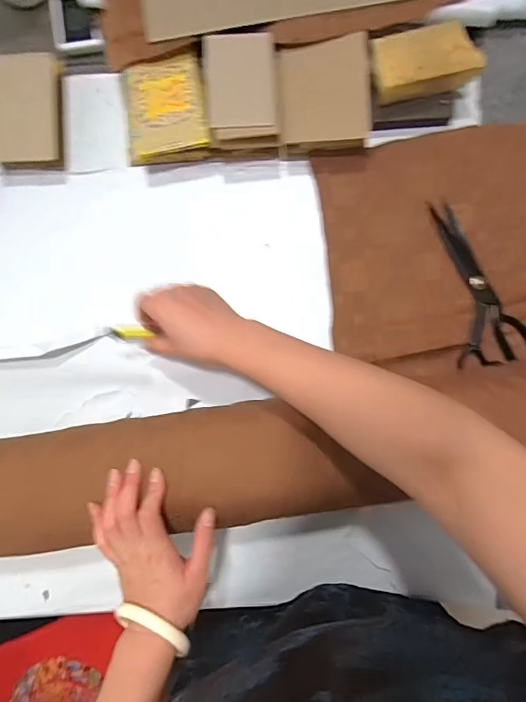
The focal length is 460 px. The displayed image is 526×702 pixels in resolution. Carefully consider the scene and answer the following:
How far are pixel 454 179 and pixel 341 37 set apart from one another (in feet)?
0.715

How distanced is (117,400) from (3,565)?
26.5cm

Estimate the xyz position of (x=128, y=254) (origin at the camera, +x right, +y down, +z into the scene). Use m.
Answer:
(-0.177, -0.127, 0.599)

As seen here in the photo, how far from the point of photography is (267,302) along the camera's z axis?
603 mm

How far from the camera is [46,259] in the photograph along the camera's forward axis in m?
0.607

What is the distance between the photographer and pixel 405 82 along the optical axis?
1.729 feet

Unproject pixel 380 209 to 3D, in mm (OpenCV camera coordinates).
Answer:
(150, -181, 582)

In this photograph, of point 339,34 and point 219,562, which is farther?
point 219,562

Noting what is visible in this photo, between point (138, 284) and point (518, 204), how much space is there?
1.645 feet

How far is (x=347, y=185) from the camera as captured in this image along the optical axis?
1.903ft

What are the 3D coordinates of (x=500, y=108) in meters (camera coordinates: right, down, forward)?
(0.306, -0.312, 0.586)

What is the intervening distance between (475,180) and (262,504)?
0.477 m

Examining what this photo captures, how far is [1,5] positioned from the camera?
0.612 meters

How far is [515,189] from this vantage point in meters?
0.579

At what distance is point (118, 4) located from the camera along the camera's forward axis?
1.831 feet

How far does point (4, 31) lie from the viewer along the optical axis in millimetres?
614

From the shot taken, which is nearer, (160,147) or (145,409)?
(160,147)

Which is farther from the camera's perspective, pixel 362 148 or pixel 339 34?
pixel 362 148

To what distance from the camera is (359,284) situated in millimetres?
583

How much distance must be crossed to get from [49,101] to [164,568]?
1.824 feet

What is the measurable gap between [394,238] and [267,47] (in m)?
0.268
